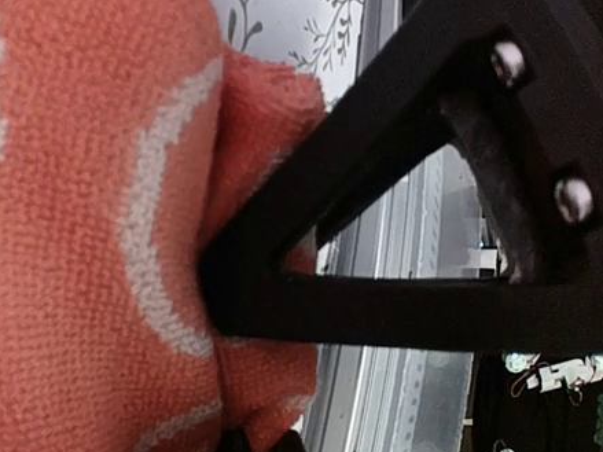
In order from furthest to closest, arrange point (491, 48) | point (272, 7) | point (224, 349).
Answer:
point (272, 7) > point (224, 349) > point (491, 48)

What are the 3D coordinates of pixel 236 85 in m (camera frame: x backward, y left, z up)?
(-0.079, 0.011, 0.024)

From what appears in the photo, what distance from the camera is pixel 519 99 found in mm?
59

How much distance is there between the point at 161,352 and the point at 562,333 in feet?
0.19

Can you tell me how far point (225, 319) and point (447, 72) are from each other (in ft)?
0.18

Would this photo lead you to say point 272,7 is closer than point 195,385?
No

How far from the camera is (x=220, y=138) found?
8.0 cm

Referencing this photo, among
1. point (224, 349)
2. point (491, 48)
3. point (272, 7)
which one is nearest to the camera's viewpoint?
point (491, 48)

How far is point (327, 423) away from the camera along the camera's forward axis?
0.594ft

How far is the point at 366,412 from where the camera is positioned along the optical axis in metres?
0.20

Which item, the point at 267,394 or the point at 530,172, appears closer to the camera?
the point at 530,172

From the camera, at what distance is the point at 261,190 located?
79 mm

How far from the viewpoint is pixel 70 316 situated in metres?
0.05

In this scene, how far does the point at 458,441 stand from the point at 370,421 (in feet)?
1.45

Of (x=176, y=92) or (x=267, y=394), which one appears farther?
(x=267, y=394)

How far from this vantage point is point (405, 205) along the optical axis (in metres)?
0.24

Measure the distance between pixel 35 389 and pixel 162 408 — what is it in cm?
2.5

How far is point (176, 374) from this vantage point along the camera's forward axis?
7.1 centimetres

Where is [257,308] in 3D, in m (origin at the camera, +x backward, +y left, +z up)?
(-0.079, 0.007, -0.014)

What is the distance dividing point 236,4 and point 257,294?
0.07m

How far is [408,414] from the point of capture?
261 mm

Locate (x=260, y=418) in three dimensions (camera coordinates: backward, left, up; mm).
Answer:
(-87, 8, -38)

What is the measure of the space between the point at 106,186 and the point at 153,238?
0.01 m
